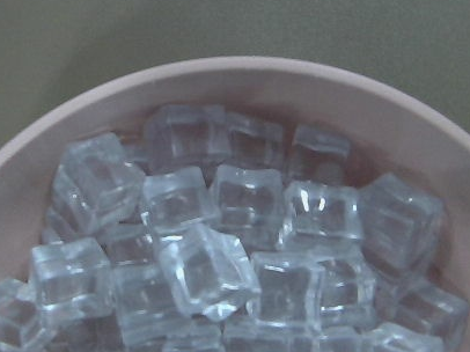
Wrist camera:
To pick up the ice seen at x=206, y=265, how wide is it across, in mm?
Roughly 27 mm
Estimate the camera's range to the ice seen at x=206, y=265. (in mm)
Roughly 178 mm
